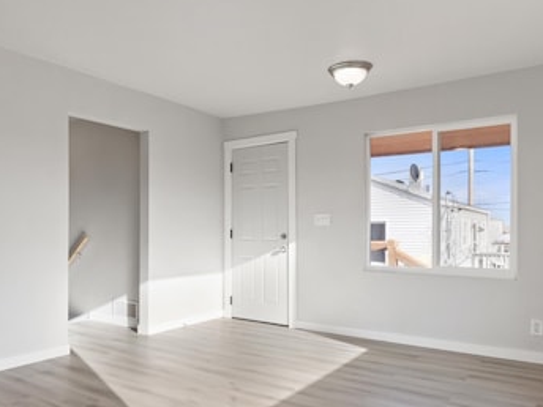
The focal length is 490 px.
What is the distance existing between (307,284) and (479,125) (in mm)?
2270

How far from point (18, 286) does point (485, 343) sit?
4.04 metres

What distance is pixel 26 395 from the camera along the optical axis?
2979 mm

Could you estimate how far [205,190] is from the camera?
19.2ft

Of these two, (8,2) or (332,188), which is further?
(332,188)

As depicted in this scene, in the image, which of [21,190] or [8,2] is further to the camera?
[21,190]

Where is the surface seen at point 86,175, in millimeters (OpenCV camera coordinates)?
(-2302, -346, 5871)

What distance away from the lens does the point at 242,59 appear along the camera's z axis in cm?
415

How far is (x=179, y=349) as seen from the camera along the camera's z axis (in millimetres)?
4404

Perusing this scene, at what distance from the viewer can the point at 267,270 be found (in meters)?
5.80

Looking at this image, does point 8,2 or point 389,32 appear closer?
point 8,2

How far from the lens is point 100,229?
5.70m

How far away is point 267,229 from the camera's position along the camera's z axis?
19.1 feet

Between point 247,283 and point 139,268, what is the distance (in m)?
1.40

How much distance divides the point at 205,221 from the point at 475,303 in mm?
2911

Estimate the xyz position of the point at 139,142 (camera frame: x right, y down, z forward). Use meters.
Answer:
(-1.48, -0.68, 5.42)

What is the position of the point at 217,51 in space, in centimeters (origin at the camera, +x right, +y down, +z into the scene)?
(-45, -119, 394)

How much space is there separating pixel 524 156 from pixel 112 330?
4262mm

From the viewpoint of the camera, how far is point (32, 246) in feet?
12.3

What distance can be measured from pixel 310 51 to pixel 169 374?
273 centimetres

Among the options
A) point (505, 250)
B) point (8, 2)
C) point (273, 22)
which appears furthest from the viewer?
point (505, 250)

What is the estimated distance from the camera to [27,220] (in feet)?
12.2

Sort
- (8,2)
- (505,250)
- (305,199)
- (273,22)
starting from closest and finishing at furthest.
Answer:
(8,2) → (273,22) → (505,250) → (305,199)
